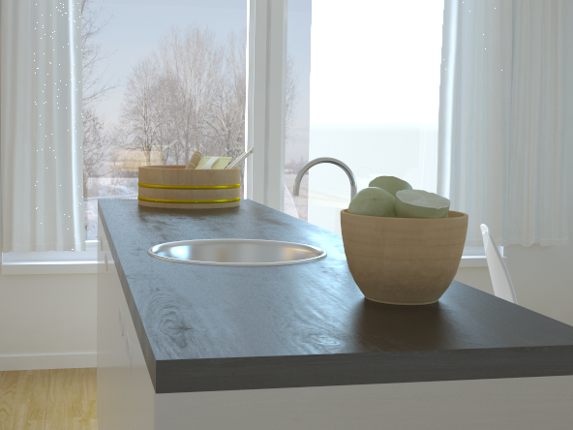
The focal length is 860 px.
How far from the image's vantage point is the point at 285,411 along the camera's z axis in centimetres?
105

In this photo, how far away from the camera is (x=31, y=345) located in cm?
431

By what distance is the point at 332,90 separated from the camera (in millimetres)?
4667

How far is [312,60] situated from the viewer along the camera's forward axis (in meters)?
4.62

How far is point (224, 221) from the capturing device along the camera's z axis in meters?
2.58

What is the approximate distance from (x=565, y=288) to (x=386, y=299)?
155 inches

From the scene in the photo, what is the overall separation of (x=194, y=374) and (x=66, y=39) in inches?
135

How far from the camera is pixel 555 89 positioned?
482cm

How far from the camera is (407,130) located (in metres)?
4.79

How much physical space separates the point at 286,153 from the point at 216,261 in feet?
8.49

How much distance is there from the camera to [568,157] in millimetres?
4948

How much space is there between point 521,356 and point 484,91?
3.75 m

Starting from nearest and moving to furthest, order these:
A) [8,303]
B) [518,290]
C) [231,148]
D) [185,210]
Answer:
[185,210] < [8,303] < [231,148] < [518,290]

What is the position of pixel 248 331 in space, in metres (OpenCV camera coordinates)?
(-0.05, 0.16, 1.16)

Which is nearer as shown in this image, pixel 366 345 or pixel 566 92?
pixel 366 345

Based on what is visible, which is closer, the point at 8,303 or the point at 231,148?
the point at 8,303

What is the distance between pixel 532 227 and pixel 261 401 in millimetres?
3997

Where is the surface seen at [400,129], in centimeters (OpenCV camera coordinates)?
(63, -48, 478)

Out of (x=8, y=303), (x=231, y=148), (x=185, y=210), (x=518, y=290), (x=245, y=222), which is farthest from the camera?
(x=518, y=290)

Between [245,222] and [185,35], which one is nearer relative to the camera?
[245,222]

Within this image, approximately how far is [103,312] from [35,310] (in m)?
1.75

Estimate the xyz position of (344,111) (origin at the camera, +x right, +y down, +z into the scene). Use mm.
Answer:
(314, -565, 4694)

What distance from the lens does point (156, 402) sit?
3.30 ft
